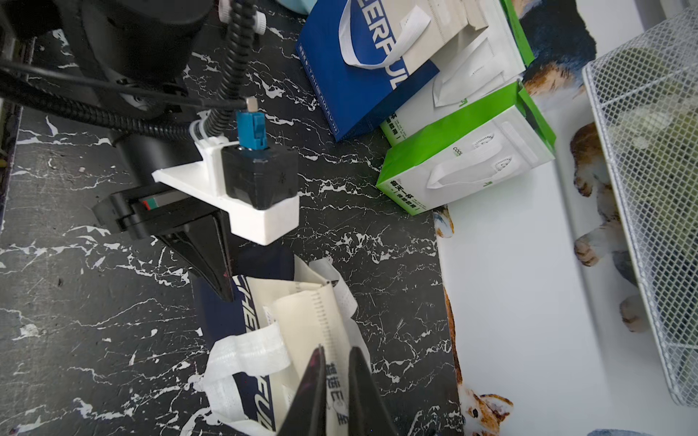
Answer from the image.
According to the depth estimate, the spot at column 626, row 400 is 36.5 centimeters from the camera.
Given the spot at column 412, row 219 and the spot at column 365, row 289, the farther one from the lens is the spot at column 412, row 219.
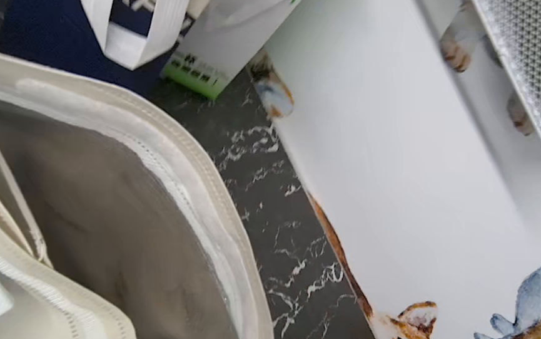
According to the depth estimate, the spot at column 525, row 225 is 48.4 centimeters from the camera.
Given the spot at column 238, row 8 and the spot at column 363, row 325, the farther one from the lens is the spot at column 363, row 325.
